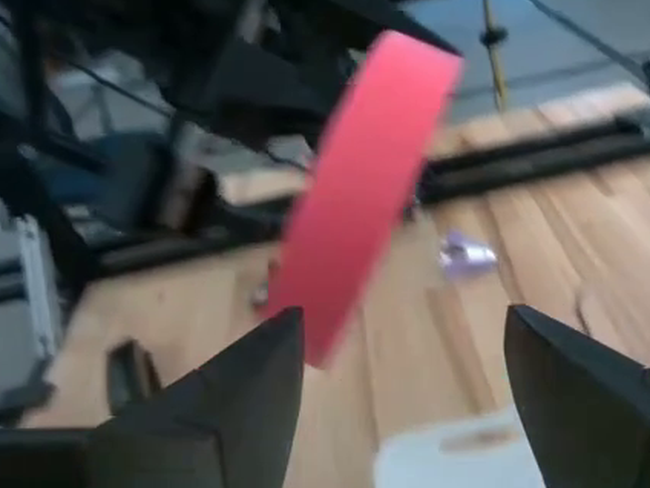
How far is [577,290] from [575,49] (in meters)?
2.86

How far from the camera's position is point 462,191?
575 millimetres

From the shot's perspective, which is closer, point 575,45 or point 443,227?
point 443,227

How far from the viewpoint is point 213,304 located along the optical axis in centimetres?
54.8

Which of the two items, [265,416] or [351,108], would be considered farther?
[351,108]

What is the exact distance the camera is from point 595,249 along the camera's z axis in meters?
0.46

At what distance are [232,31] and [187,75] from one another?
2.3cm

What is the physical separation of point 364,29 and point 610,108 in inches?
23.12

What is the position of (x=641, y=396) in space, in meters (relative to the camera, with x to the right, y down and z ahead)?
(0.042, 0.020, 0.063)

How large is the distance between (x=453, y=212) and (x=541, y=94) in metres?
2.24

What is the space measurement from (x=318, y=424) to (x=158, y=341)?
21.1 centimetres

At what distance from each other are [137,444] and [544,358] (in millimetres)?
68

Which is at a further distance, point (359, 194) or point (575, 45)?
point (575, 45)

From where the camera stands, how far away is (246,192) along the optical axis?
71.6cm

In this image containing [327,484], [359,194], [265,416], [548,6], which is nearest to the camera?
[265,416]

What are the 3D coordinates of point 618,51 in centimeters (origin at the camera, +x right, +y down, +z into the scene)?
(159.4, -104.4, 256.1)

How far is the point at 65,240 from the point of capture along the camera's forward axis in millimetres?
601

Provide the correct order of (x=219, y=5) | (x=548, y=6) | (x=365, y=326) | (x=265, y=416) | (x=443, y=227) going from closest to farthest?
(x=265, y=416) < (x=219, y=5) < (x=365, y=326) < (x=443, y=227) < (x=548, y=6)

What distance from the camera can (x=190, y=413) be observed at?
6.3 cm

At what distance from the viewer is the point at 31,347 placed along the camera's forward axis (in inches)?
22.83

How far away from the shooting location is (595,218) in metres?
0.49

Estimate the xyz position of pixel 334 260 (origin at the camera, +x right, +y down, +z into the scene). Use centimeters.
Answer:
(0.3, 0.4, 12.8)

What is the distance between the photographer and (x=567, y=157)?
56.1cm
